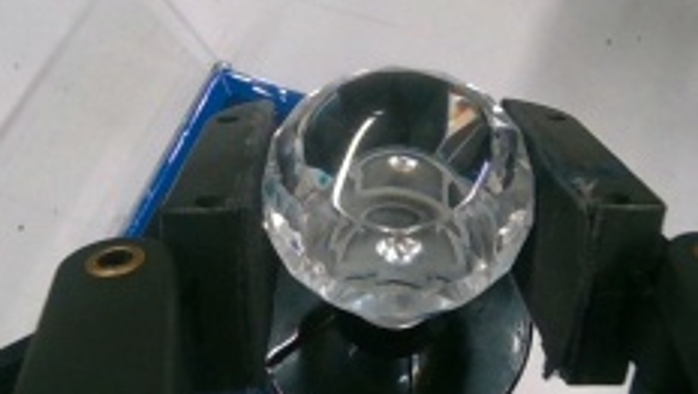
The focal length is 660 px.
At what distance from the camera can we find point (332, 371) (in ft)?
0.35

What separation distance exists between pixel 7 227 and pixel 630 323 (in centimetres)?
22.2

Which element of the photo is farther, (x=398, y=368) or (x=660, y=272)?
(x=398, y=368)

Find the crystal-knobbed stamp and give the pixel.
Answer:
(401, 200)

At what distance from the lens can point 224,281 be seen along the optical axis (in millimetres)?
80

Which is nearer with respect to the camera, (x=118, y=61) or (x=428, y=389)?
(x=428, y=389)

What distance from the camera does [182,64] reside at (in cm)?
26.3

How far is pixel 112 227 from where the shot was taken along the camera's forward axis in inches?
9.27

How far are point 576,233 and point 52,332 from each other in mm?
60

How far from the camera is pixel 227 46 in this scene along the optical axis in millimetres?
266

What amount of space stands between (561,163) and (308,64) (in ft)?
0.61

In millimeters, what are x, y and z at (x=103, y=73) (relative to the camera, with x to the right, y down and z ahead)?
(-98, -49, 262)

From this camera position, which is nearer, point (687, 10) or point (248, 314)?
point (248, 314)

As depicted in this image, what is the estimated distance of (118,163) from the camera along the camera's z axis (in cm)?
24.6

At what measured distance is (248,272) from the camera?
81 mm

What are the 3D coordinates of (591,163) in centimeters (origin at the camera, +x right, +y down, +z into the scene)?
(3.2, -0.4, 8.7)

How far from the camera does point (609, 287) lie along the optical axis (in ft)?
0.26

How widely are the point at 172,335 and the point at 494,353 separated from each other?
6.1cm
